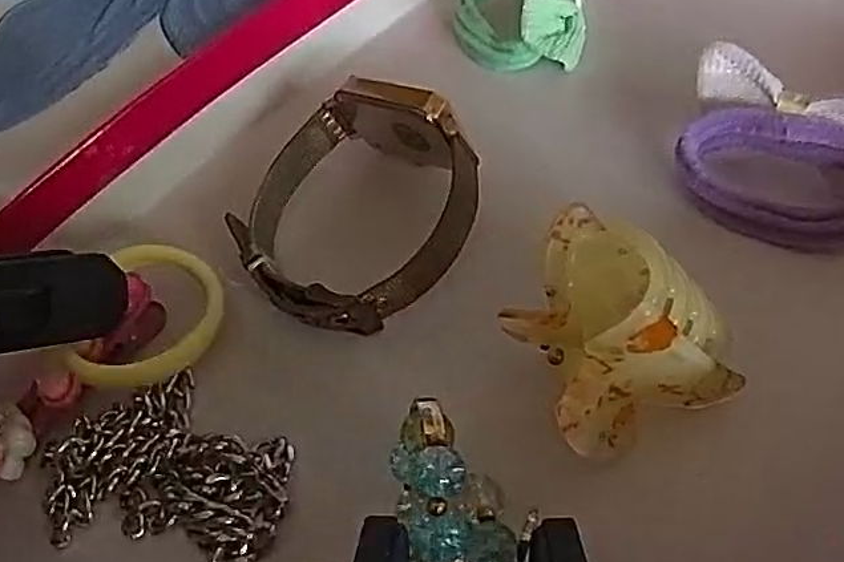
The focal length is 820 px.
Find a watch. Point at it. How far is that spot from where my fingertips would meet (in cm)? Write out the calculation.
Where the fingertips would meet: pixel (462, 554), depth ≈ 12.9 cm
Watch: pixel (407, 124), depth ≈ 18.8 cm
Ahead = object depth - fingertip depth = 18.8 - 12.9 = 5.9 cm
Right of the fingertips ≈ -1.2 cm
Down from the fingertips ≈ -8.4 cm
Straight-line distance = √(ahead² + right² + down²) = √(5.9² + (-1.2)² + (-8.4)²) = 10.3 cm
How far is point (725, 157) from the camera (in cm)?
17.1
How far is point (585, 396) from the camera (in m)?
0.13
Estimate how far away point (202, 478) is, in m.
0.16
